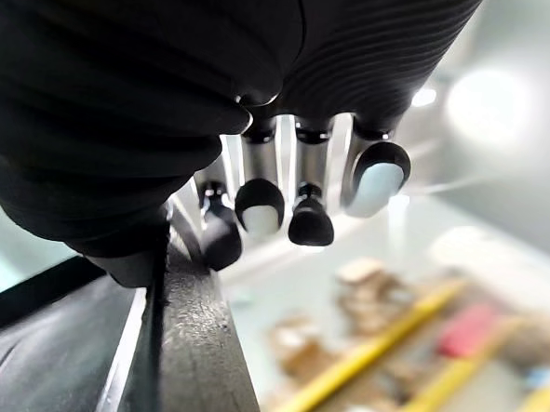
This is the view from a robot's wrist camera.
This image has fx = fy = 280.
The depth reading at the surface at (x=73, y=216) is 62 millimetres.
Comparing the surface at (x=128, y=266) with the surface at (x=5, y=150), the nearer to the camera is the surface at (x=5, y=150).
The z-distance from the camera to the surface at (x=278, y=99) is 88 millimetres.
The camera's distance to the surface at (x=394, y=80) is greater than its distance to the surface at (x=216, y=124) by 20 millimetres.
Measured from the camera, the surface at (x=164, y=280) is 67 millimetres away.
